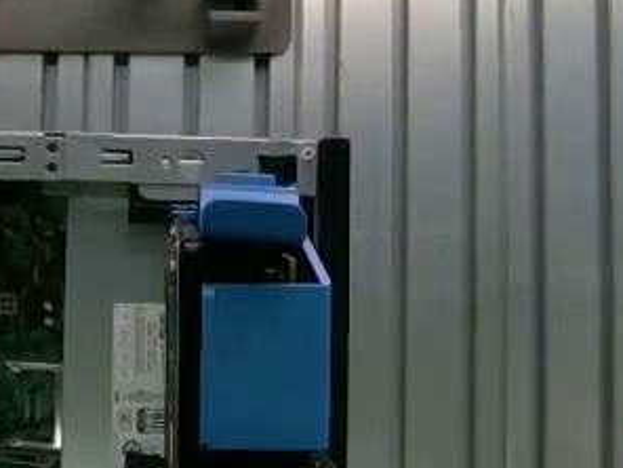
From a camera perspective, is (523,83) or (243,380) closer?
(243,380)

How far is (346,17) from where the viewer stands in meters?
0.471

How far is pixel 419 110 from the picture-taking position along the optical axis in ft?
1.577

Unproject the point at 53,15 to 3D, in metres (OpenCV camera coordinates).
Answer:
(-0.140, -0.119, 0.434)

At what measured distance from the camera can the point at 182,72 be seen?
1.489 ft

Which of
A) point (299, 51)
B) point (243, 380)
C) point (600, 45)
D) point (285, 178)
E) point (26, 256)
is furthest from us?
point (600, 45)

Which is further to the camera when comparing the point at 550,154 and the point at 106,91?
the point at 550,154

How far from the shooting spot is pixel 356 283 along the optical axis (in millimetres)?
477

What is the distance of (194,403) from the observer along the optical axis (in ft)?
0.440

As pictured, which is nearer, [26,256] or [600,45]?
[26,256]

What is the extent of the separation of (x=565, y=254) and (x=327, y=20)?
0.616ft

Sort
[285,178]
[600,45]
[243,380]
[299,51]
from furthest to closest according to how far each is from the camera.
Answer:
[600,45]
[299,51]
[285,178]
[243,380]

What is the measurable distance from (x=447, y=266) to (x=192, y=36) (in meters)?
0.191

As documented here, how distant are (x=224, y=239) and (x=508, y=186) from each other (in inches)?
14.80

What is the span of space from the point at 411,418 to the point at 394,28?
0.713 ft

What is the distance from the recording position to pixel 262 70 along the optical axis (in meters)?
0.466

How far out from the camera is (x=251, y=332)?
12.8 centimetres

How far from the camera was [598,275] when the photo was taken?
0.502 metres

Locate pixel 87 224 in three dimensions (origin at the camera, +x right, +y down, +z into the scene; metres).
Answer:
(-0.081, -0.003, 0.298)

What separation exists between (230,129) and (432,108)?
115mm

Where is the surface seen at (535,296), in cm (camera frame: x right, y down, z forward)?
(12.3, 3.3, 49.6)

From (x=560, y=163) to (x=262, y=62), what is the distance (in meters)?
0.179

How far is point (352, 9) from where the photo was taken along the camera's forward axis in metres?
0.472
